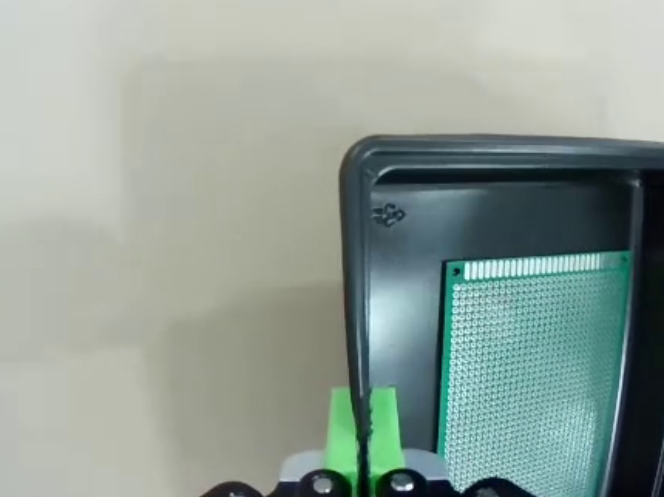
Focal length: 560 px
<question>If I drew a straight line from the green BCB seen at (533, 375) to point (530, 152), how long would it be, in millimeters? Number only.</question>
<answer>80</answer>
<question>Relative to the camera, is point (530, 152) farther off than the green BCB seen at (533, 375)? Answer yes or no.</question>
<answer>No.</answer>
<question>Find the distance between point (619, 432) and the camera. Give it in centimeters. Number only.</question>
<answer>18.1</answer>
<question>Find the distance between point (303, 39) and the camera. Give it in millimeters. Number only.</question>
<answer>194</answer>
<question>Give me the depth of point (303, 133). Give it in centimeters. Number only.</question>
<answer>19.9</answer>
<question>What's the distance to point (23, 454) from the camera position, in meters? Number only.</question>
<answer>0.178</answer>
